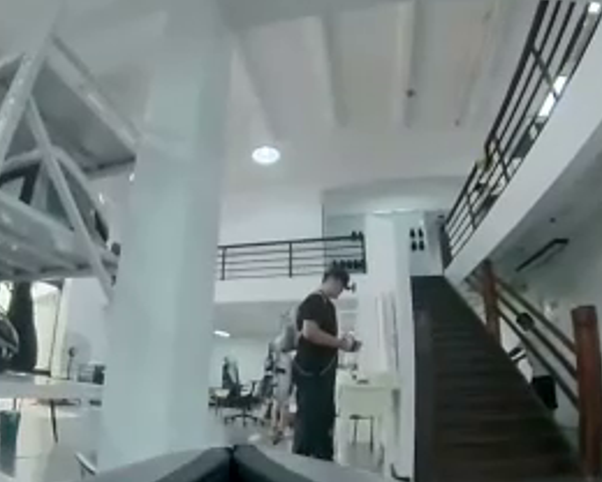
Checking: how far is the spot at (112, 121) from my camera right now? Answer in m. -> The z-distance from the camera to the spot at (112, 121) is 0.99 m.
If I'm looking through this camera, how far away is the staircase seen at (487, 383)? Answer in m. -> The distance from the camera to the staircase seen at (487, 383) is 3.16 m.
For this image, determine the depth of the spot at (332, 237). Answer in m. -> The camera sees the spot at (332, 237) at a depth of 6.20 m.
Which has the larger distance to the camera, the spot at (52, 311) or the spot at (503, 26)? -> Between the spot at (52, 311) and the spot at (503, 26), the one lying at greater depth is the spot at (52, 311).
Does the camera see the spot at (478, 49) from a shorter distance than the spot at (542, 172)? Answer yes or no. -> no
